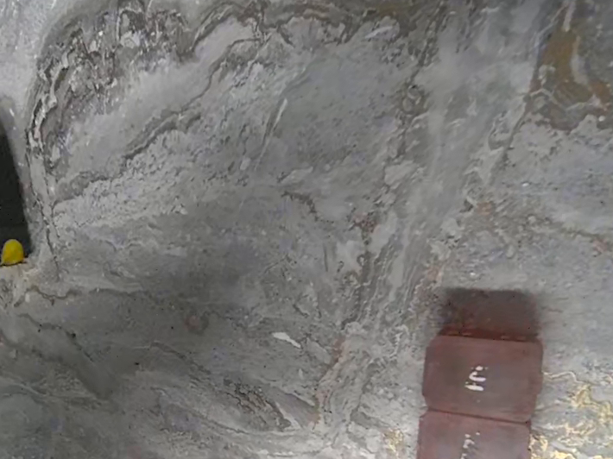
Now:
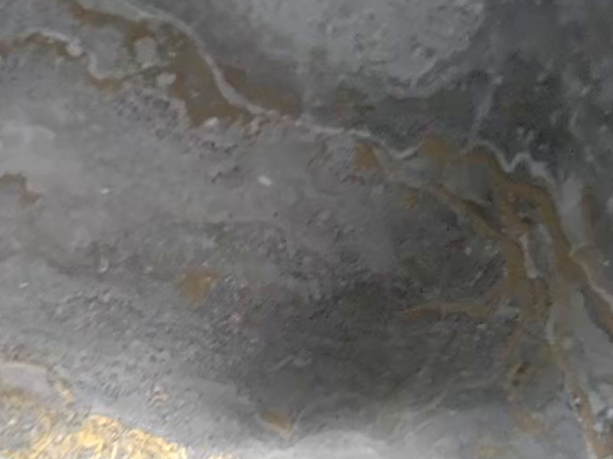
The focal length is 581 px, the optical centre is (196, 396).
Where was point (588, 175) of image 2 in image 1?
out of view
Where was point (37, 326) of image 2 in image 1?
out of view
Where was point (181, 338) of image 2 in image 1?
out of view
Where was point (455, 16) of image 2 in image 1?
out of view
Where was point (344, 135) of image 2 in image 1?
out of view
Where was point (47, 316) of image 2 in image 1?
out of view
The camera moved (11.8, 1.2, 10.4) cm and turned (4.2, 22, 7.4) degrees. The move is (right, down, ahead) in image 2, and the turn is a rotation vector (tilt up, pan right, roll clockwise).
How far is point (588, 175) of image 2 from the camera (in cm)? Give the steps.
Match in image 1: out of view, so can't triangulate
Estimated depth ≈ 12.7 cm
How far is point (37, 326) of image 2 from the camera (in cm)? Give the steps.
Match in image 1: out of view, so can't triangulate
Estimated depth ≈ 15.3 cm
